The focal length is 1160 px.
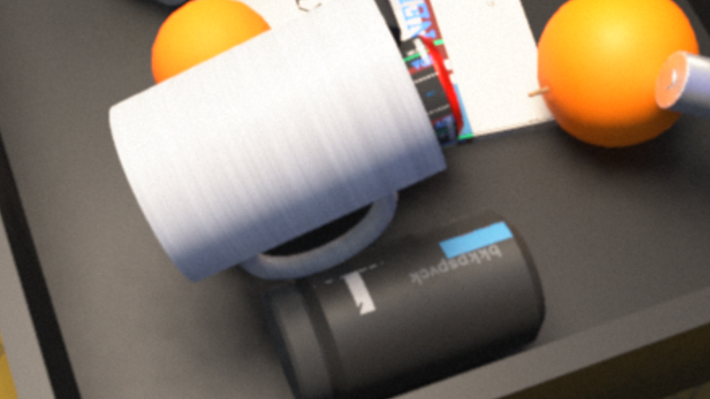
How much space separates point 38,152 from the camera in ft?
1.981

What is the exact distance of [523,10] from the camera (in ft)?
2.143

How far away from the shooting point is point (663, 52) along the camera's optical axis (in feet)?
1.816

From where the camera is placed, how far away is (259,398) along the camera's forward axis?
0.549 meters

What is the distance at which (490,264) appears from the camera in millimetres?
513

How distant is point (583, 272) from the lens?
58.5cm

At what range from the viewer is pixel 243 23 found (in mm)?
505

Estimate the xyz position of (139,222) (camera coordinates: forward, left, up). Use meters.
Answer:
(0.588, 0.110, -0.011)

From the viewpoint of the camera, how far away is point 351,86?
43.0 cm

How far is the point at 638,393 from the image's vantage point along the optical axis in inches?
20.68
